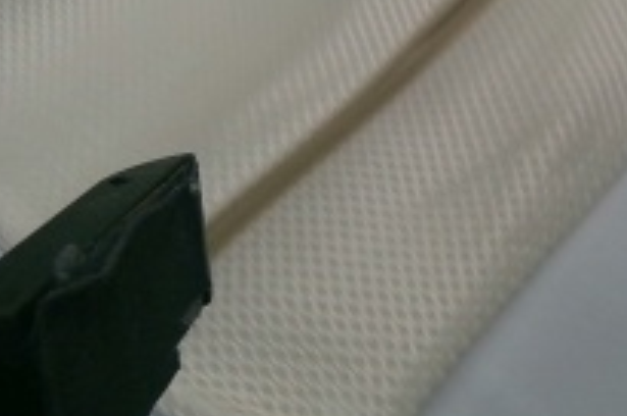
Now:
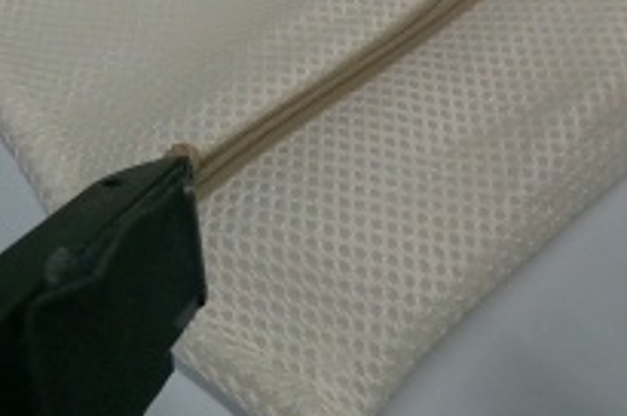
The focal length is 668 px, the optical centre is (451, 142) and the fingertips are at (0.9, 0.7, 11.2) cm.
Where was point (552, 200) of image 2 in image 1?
[527, 237]
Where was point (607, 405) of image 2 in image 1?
out of view
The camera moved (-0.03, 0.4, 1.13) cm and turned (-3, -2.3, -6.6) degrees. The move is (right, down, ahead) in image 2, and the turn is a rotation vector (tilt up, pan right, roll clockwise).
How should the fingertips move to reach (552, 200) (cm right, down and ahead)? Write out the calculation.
Same point in image 1: (527, 237)
Lens distortion: small
Without the rotation = (527, 237) rotated by (3, 2.3, 6.6) degrees = (544, 212)
Parallax in y = 212 − 200 = 12 px
Pixels from centre = 212 − 142 = 70 px
Depth = (focal length × move down − pixels from centre × move ahead) ÷ parallax = (668 × 0.4 − 70 × 1.13) ÷ 12 = (267.2 − 79.1) ÷ 12 = 188.1 ÷ 12 = 15.7 cm
Right of the camera = (x − centre x) × depth ÷ focal length = (552 − 451) × 15.7 ÷ 668 = 2.4 cm
Down from the camera = (y − centre y) × depth ÷ focal length = (200 − 142) × 15.7 ÷ 668 = 1.4 cm
From the fingertips = (right, down, depth) − fingertips = (2.4, 1.4, 15.7) − (0.9, 0.7, 11.2) = (1.5, 0.7, 4.5) cm
Is that point where the fingertips would close? no
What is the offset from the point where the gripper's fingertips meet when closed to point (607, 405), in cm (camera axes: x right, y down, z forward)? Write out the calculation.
Same point in image 1: out of view, so can't triangulate
Depth ≈ 14.4 cm
Right of the camera = (x − centre x) × depth ÷ focal length = (607 − 451) × 14.4 ÷ 668 = 3.4 cm
Down from the camera = (y − centre y) × depth ÷ focal length = (405 − 142) × 14.4 ÷ 668 = 5.7 cm
From the fingertips = (right, down, depth) − fingertips = (3.4, 5.7, 14.4) − (0.9, 0.7, 11.2) = (2.5, 5.0, 3.2) cm
Is that point where the fingertips would close? no
